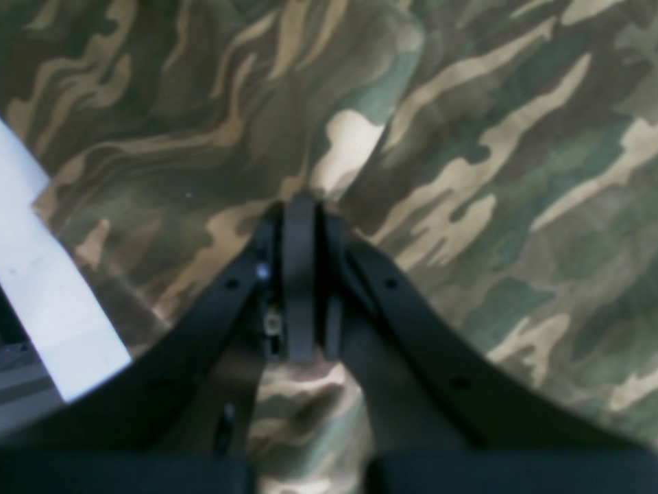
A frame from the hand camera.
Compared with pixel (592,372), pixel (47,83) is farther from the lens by 3 centimeters.
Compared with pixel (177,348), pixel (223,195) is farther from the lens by 9 centimeters.
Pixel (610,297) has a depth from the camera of 16 centimeters.
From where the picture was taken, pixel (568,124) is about 17 centimeters away.
